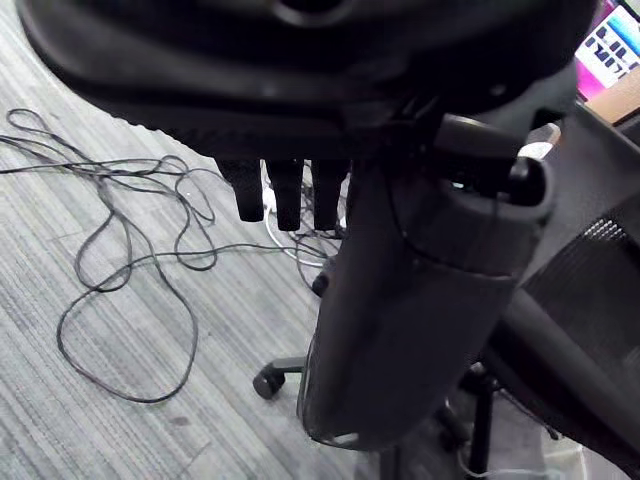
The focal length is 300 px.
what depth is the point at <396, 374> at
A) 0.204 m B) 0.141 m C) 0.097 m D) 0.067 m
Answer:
D)
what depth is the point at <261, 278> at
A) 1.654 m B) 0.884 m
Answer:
B)
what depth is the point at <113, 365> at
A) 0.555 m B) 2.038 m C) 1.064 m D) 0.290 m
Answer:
A)
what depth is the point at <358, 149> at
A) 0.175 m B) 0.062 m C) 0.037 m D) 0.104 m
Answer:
B)
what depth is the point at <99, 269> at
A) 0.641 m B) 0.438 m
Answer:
A)
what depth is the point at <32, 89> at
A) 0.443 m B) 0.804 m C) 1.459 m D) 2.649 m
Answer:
B)
